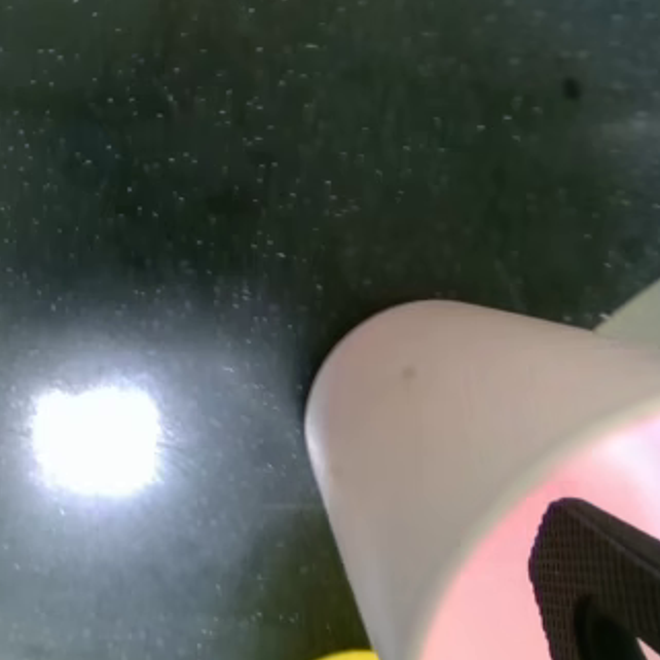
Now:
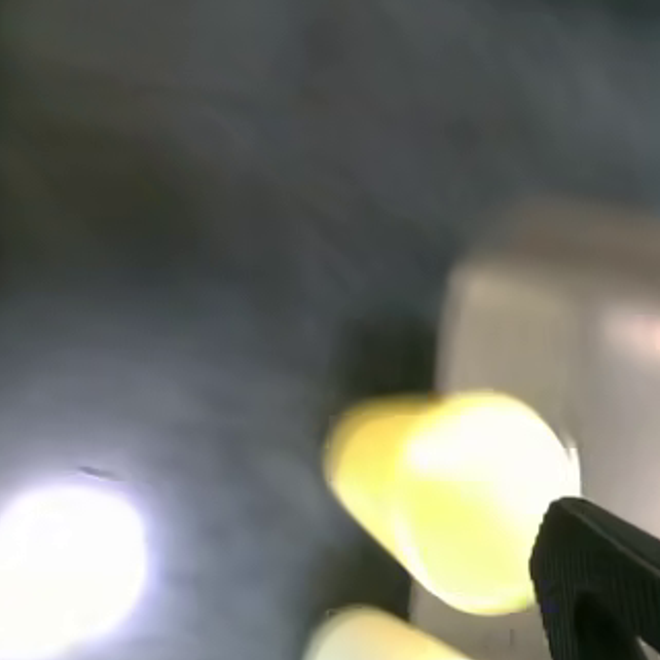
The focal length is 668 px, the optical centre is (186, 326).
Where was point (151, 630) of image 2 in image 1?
out of view
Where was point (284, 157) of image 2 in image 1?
[197, 197]
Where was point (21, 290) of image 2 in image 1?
out of view
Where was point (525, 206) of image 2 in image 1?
out of view
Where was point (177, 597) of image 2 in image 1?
out of view
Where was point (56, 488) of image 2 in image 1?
out of view
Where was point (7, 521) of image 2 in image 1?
out of view
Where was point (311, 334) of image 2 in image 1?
[247, 532]
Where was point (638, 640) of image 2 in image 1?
on the gripper
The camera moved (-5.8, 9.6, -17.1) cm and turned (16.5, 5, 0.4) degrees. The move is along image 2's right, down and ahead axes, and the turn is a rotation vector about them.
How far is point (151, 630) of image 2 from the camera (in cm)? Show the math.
In image 1: out of view, so can't triangulate
Estimated depth ≈ 29.6 cm
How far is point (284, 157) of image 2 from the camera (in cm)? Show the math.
In image 1: (197, 197)
Lens distortion: small
With the camera's turn undone = (197, 197) rotated by (-16.5, -5, -0.4) degrees = (138, 391)
Disparity in y = 391 − 157 = 234 px
Pixels from centre = 391 − 326 = 65 px
Depth = (focal length × move down − pixels from centre × move ahead) ÷ disparity = (668 × 9.6 − 65 × (-17.1)) ÷ 234 = (6412.8 − (-1111.5)) ÷ 234 = 7524.3 ÷ 234 = 32.2 cm
